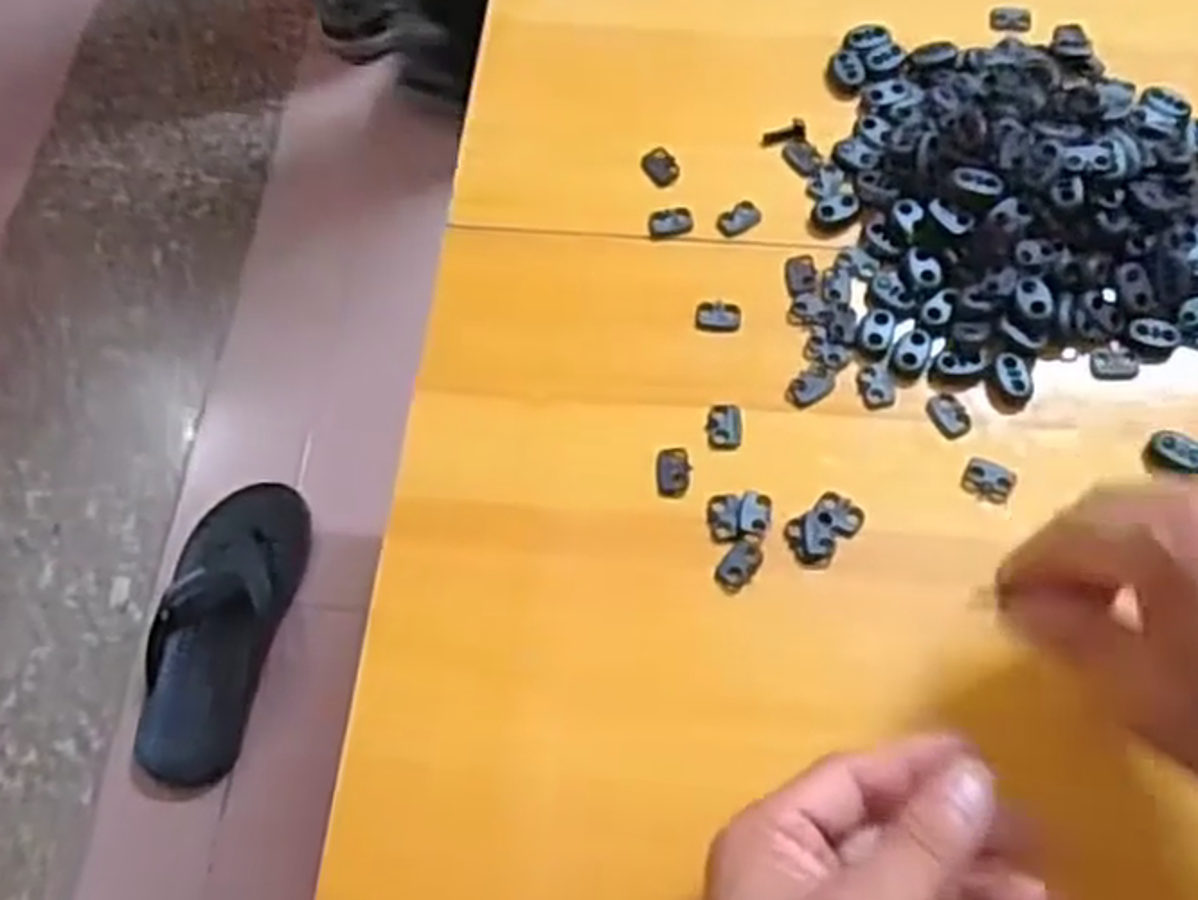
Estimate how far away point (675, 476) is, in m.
0.431
